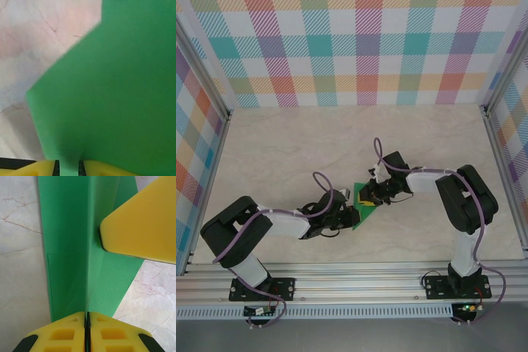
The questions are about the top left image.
Prompt: Point 14,2 and point 1,106: distance, in cm? Leave out the unit.
Response: 10

Prompt: Is point 166,158 nearer than 17 cm to the camera or not? Return a boolean.
Response: True

Prompt: point 1,106 further from lens than point 162,23
Return a boolean.
Response: True

Prompt: Please report the distance between the lens and point 137,173. I need it in cm. Leave out the unit.
Response: 8

Prompt: Please report the distance between the lens and point 138,98. I need it in cm. Leave out the unit.
Response: 7

Prompt: If you measured straight from point 4,94 to point 166,158 with a ruler, what would you get, in cm? Leave out the unit.
Response: 16

Prompt: Report the point-to-point distance between point 138,98 and point 162,23. I need it in cm. Leave out the unit.
Response: 2

